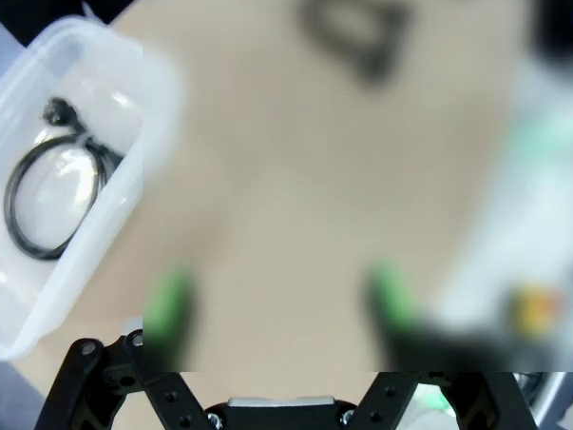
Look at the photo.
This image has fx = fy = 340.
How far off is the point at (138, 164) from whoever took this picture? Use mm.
284 millimeters
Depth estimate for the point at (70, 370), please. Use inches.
3.2 inches
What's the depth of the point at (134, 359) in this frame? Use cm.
9.1 centimeters
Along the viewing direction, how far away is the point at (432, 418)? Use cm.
48.4 centimeters
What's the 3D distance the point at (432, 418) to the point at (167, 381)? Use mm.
579 millimeters
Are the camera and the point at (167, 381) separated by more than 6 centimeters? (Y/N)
Y
